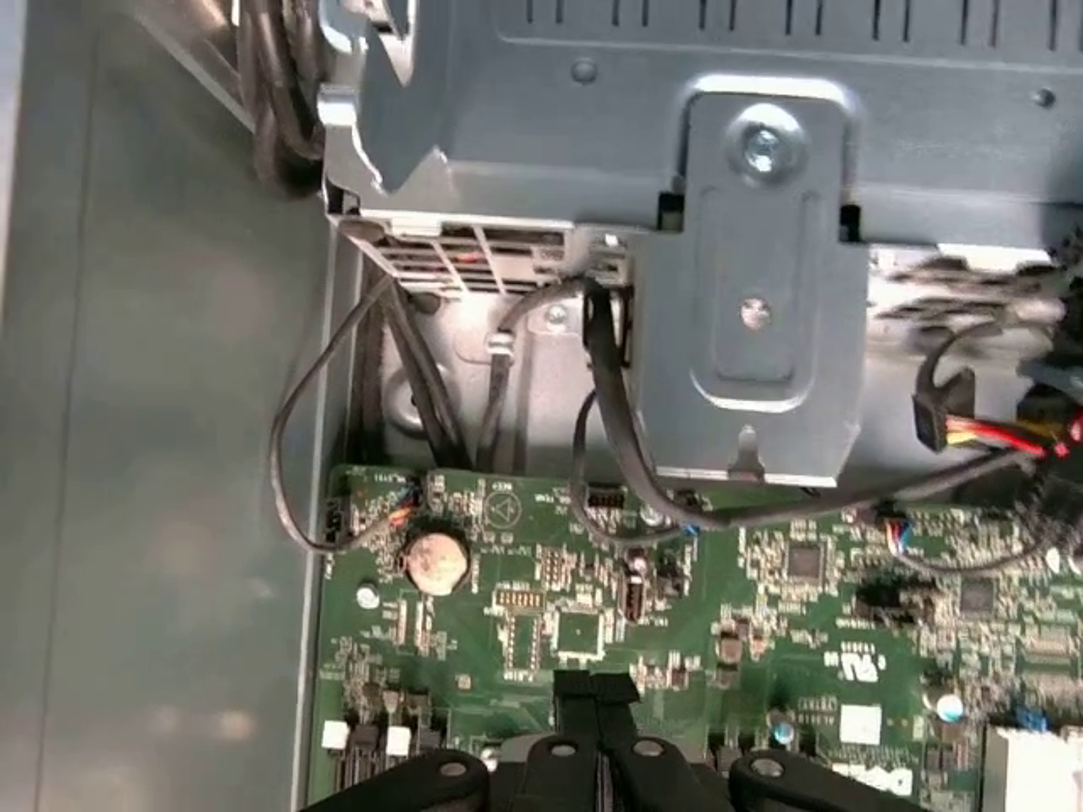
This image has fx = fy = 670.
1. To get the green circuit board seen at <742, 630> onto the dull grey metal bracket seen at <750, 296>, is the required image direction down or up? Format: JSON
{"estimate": "up"}
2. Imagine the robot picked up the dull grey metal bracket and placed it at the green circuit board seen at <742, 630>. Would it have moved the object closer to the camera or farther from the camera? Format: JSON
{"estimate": "farther"}
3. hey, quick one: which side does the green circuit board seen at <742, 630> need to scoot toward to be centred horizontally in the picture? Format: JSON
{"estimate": "left"}
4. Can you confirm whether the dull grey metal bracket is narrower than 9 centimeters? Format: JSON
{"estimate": true}
